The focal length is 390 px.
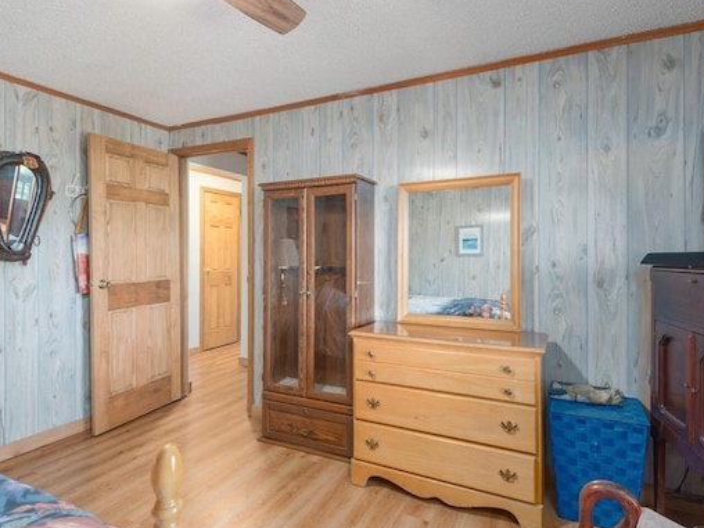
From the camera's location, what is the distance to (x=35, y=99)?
8.84 ft

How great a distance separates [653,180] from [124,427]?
3.84 meters

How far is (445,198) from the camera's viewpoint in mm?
2431

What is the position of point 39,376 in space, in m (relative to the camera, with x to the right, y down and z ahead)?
(-2.12, 0.76, 2.77)

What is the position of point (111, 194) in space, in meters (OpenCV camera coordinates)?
(-1.79, -0.52, 2.98)

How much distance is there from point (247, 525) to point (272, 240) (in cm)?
161

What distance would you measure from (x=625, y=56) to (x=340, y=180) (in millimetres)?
1695

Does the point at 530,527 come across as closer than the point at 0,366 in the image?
Yes

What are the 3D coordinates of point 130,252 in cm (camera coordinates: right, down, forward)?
(-172, -9, 312)

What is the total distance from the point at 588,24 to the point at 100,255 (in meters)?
3.36

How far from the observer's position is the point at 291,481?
227cm

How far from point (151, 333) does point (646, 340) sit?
11.2ft

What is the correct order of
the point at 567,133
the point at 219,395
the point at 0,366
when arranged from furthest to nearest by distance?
the point at 219,395 > the point at 0,366 > the point at 567,133

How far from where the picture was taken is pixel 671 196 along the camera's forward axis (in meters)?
1.93

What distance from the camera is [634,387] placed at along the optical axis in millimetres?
2020

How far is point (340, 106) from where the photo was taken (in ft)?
9.19

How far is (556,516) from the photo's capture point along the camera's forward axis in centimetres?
191

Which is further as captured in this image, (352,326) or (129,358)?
(129,358)

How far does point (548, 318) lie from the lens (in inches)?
86.2

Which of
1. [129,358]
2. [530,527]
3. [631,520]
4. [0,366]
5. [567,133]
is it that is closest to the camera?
[631,520]

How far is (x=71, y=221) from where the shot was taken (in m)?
2.93

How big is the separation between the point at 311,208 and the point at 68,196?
183 centimetres

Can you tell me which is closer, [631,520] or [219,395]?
[631,520]
